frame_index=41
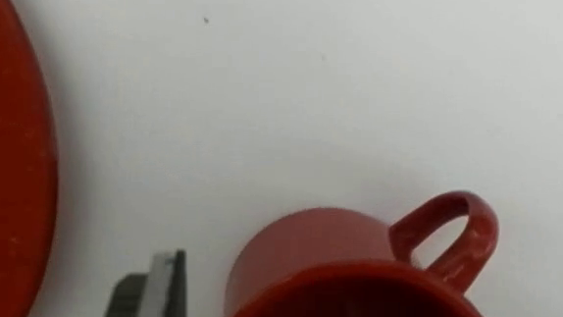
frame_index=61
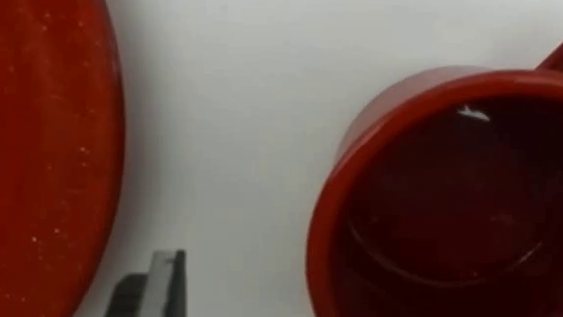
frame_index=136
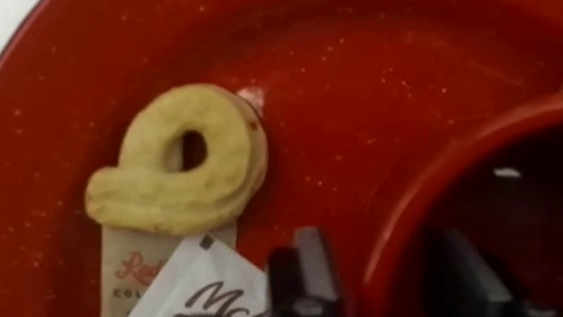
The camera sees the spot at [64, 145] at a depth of 8.2 in.
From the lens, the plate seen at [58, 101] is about 8.1 in away.
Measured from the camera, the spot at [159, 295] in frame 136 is 8.4 in away.
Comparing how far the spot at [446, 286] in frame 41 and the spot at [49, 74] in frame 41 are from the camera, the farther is the spot at [49, 74] in frame 41.
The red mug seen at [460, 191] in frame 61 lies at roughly 9.8 in from the camera.
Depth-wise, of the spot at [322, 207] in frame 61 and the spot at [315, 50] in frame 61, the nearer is the spot at [322, 207] in frame 61.
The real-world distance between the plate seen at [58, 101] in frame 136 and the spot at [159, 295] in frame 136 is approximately 2.5 in.
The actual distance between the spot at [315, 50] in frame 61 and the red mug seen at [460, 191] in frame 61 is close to 2.7 in.
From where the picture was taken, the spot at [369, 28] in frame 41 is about 10.9 in away.
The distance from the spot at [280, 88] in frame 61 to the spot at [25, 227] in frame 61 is 4.0 in.
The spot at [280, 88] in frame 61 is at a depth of 9.8 in.
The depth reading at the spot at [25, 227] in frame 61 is 9.9 in.
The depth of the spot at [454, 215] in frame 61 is 9.9 in.
